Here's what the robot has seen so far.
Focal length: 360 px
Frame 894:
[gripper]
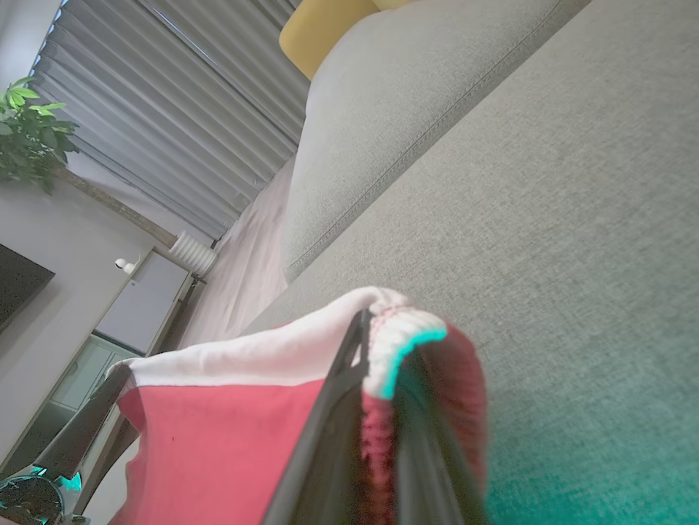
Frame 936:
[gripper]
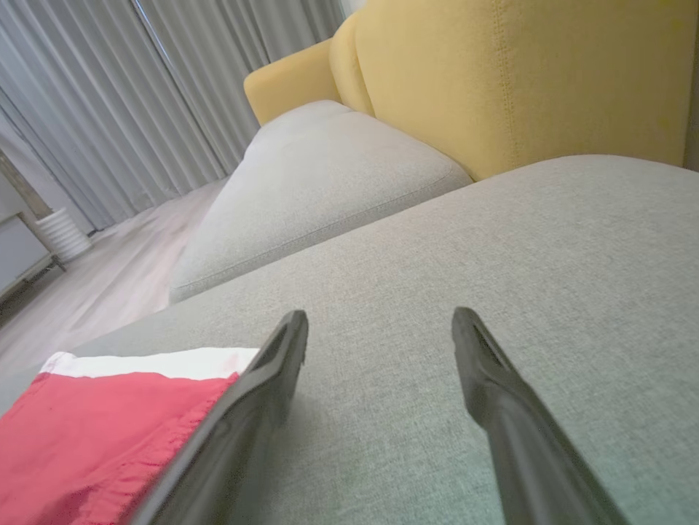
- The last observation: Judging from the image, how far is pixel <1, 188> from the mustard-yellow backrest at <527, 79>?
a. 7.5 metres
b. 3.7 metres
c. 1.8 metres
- b. 3.7 metres
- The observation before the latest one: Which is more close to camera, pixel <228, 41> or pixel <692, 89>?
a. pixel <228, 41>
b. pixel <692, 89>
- b. pixel <692, 89>
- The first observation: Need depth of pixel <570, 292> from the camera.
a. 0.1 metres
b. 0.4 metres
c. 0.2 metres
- a. 0.1 metres
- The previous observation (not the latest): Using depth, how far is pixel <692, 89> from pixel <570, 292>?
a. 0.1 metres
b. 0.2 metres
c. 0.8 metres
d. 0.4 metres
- a. 0.1 metres
